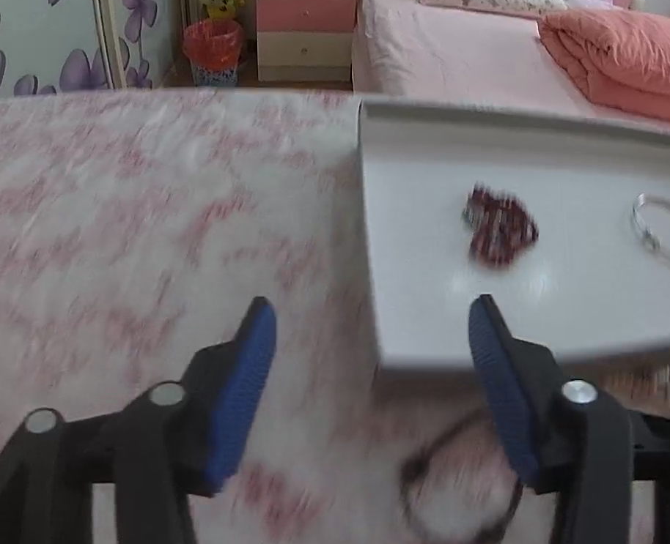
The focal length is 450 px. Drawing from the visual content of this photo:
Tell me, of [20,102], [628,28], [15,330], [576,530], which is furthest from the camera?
[628,28]

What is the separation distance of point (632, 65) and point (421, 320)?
115.4 centimetres

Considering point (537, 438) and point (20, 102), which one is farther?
point (20, 102)

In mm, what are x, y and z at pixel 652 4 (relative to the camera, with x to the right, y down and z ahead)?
(1850, -1491, 1786)

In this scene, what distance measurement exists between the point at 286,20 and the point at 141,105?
1613 millimetres

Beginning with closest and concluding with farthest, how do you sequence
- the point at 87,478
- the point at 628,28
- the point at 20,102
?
1. the point at 87,478
2. the point at 20,102
3. the point at 628,28

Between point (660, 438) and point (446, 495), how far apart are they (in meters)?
0.12

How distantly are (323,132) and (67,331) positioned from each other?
23.4 centimetres

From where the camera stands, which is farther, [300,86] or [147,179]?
[300,86]

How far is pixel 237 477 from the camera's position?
0.554 feet

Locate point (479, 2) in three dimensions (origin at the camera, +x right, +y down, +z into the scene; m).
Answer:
(0.562, -1.045, 1.466)

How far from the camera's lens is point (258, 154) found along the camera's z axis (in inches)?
12.30

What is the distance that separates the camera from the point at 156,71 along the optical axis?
5.574 feet

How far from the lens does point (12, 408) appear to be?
17.3cm

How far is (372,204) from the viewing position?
0.912ft

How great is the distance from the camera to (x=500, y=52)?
1231 millimetres

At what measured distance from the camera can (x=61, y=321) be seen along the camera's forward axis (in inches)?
8.27

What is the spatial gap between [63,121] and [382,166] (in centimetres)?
29.3

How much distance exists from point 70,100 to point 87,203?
182 mm

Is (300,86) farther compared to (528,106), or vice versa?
(300,86)

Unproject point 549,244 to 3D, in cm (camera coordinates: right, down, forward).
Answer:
(13.3, -1.4, 25.8)

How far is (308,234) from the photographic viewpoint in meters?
0.26

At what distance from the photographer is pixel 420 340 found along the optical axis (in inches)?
8.45
